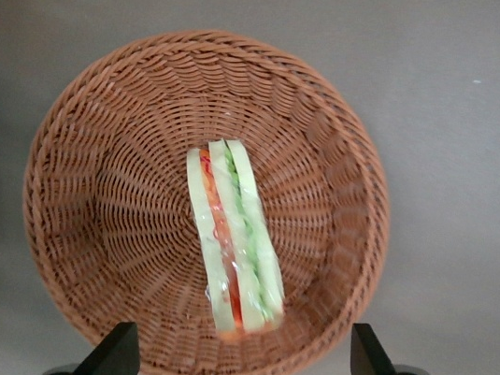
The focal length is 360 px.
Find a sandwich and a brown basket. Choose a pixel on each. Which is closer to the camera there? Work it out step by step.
Sandwich: at (234, 238), depth ≈ 25.2 cm
Brown basket: at (85, 124), depth ≈ 29.2 cm
Depths: 25.2 < 29.2
Closer to the camera: sandwich
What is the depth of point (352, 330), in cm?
14.3
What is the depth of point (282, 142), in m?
0.308
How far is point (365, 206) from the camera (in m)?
0.275
